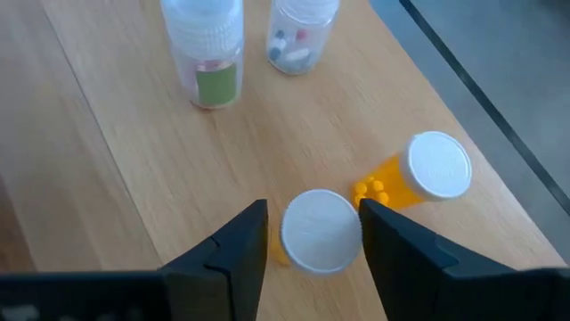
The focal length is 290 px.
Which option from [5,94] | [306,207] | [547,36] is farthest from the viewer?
[547,36]

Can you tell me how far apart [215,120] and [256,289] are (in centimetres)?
10.0

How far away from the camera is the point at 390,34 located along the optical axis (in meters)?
0.199

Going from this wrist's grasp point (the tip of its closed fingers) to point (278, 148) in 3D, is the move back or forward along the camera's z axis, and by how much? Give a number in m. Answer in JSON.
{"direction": "forward", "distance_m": 0.050}

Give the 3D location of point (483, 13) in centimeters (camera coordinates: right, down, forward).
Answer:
(107.5, -81.9, 158.9)

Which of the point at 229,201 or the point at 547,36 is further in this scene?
the point at 547,36

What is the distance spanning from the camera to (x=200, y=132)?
15.5cm

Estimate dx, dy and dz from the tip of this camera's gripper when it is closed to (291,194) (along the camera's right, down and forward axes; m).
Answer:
(-0.010, -0.001, 0.043)

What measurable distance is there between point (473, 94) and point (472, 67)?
0.168 meters

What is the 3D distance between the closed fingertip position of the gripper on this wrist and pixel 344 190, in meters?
0.050

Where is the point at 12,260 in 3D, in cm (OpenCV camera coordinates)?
(-23.6, 8.5, 24.4)

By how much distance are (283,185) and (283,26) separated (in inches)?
3.23

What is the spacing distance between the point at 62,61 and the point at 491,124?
160.3 cm

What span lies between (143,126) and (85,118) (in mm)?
195

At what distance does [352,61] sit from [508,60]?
1.805 meters

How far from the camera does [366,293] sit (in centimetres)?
14.1

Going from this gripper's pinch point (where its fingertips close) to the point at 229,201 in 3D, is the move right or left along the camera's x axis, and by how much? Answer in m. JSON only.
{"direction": "left", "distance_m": 0.041}

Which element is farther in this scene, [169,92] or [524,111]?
[524,111]

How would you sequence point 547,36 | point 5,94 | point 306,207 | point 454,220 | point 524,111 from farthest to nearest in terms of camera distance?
1. point 547,36
2. point 524,111
3. point 5,94
4. point 454,220
5. point 306,207

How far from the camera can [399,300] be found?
0.076 meters

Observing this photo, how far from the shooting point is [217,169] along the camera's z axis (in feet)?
0.493

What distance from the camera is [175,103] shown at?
0.515 ft

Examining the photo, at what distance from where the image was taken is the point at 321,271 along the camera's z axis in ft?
0.285

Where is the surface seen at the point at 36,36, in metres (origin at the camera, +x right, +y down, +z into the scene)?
(-0.274, -0.135, 0.309)

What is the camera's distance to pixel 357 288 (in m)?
0.142

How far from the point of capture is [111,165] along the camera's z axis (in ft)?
0.925
